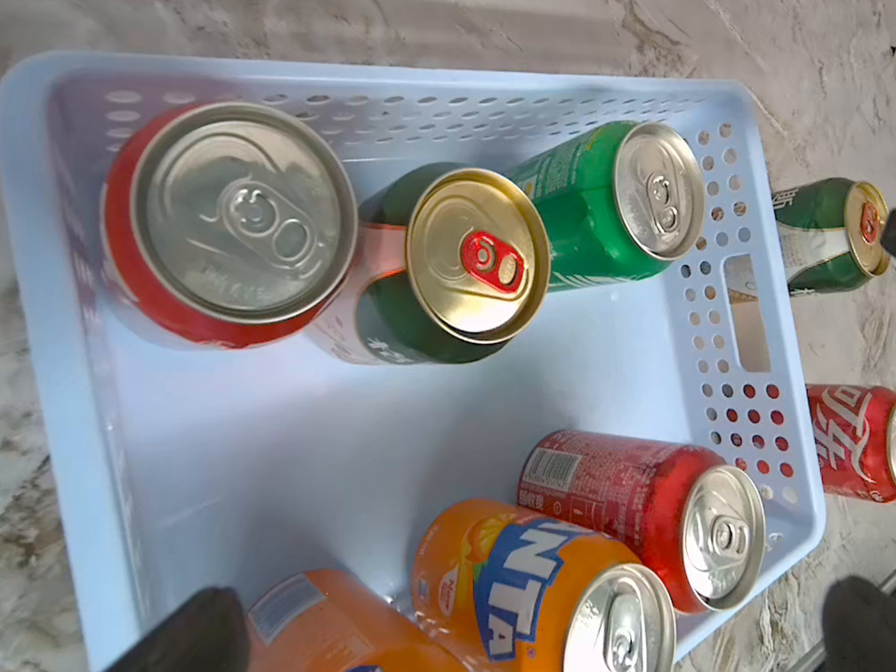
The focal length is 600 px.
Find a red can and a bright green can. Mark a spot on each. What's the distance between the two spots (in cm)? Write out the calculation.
Red can: at (658, 493), depth ≈ 24.6 cm
Bright green can: at (617, 193), depth ≈ 23.3 cm
Offset across the image ≈ 11.5 cm
Depth offset = 24.6 - 23.3 = 1.3 cm
Distance = sqrt(offset across the image^2 + depth offset^2) = sqrt(11.5^2 + 1.3^2) = 11.6 cm
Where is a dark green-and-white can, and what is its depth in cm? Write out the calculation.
Position in the image: (830, 215)
Opposite edges: (825, 180), (845, 290)
Size in pixels = sqrt((845 - 825)^2 + (290 - 180)^2) = 112 px
Actual size ≈ 6.1 cm
Depth = focal length * actual size / size in pixels = 600 * 6.1 / 112 = 32.7 cm
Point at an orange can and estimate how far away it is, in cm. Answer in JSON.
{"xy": [539, 597], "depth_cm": 20.9}
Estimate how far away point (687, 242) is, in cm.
25.3
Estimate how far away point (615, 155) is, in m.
0.235
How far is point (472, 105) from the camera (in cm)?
25.8
